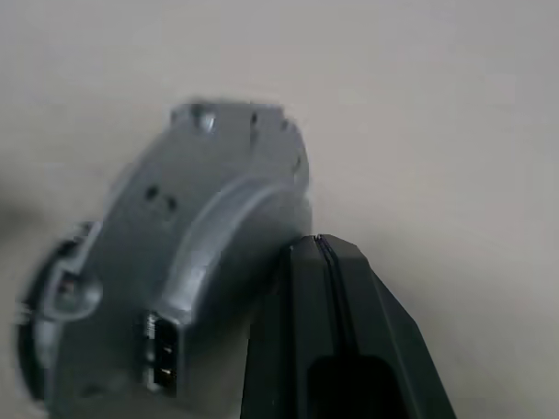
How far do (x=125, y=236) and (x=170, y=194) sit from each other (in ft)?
0.035

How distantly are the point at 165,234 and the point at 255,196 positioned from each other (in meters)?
0.021

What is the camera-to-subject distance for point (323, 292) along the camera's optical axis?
2.58 inches

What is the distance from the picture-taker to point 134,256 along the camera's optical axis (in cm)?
6.3

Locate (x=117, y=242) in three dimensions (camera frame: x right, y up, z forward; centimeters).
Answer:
(-2.7, -0.5, 6.0)

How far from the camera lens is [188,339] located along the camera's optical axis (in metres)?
0.070

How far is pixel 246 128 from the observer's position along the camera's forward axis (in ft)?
0.259

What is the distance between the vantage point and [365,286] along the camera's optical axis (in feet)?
0.221

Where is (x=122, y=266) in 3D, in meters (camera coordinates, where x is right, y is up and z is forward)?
(-0.027, -0.010, 0.062)

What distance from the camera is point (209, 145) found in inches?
2.80

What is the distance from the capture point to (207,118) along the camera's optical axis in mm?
71

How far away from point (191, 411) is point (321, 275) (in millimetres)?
43

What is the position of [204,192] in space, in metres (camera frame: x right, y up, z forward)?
(-0.015, 0.003, 0.071)

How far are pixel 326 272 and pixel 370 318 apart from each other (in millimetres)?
13

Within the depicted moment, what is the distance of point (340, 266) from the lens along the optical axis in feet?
0.234

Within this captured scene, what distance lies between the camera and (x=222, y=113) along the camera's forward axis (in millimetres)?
74
